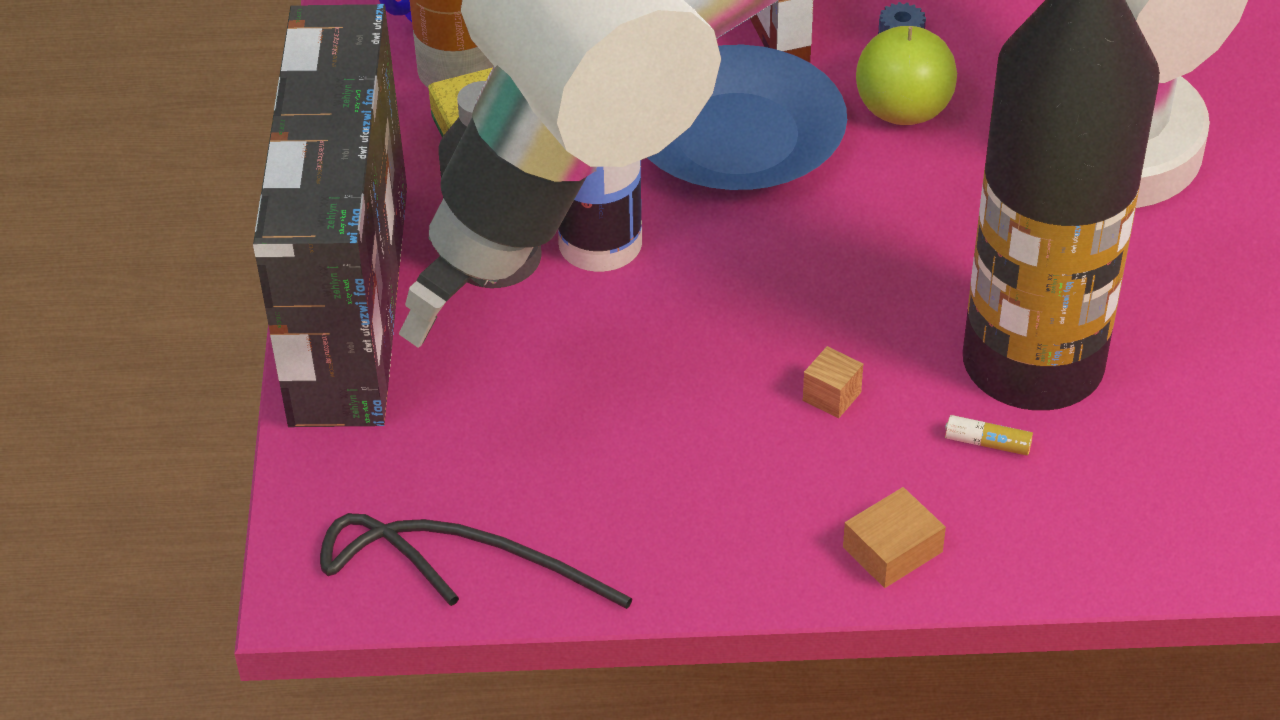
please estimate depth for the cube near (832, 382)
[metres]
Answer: approx. 1.42 meters
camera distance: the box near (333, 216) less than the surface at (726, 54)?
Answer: yes
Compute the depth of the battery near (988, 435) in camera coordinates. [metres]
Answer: approx. 1.41 meters
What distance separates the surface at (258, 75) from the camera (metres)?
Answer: approx. 3.00 meters
